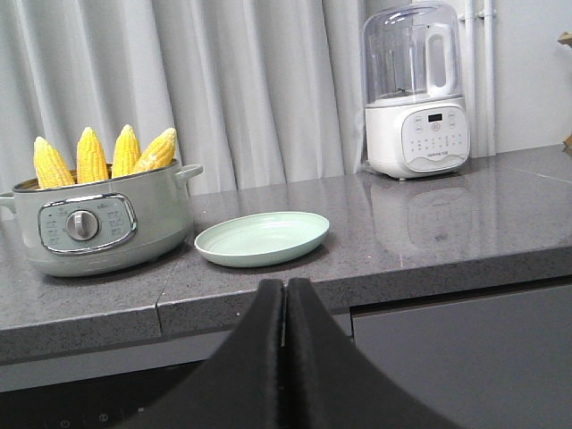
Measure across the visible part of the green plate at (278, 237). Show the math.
Physical size: about 18.8 cm
Endpoints: (195, 248), (328, 231)
Size in the image = sqrt((328 - 195)^2 + (248 - 231)^2) = 134 px
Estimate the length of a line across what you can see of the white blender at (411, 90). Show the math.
Physical size: about 22.9 cm
Endpoints: (363, 96), (460, 86)
Size in the image = sqrt((460 - 363)^2 + (96 - 86)^2) = 98 px
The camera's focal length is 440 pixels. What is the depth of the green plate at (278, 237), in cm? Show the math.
Distance = focal length * physical size / size in the image = 440 * 18.8 / 134 = 61.7 cm
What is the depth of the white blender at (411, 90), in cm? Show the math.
Distance = focal length * physical size / size in the image = 440 * 22.9 / 98 = 102.8 cm
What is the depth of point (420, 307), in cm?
55.3
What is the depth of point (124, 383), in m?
0.551
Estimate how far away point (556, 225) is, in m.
0.600
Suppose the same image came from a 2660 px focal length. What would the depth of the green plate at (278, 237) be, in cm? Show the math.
Distance = focal length * physical size / size in the image = 2660 * 18.8 / 134 = 373.2 cm
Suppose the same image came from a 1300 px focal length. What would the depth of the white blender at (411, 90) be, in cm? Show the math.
Distance = focal length * physical size / size in the image = 1300 * 22.9 / 98 = 303.8 cm
